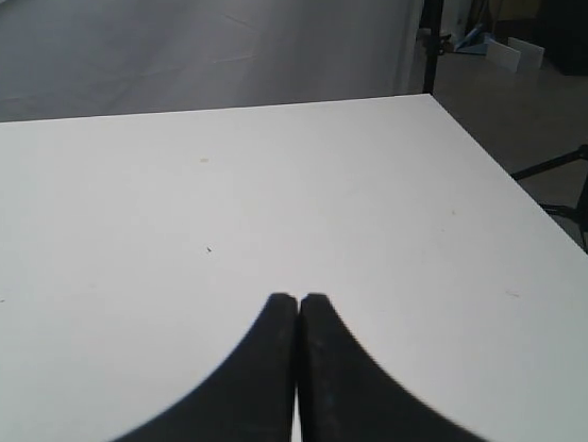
Along the camera's viewing axis, the surface at (145, 10) is 103.4 centimeters out.
The depth at the surface at (251, 297) is 38.6 centimeters.
In this image, the depth of the surface at (84, 346) is roughly 35.0 centimeters.
The surface at (202, 203) sits 48.9 centimeters from the camera.
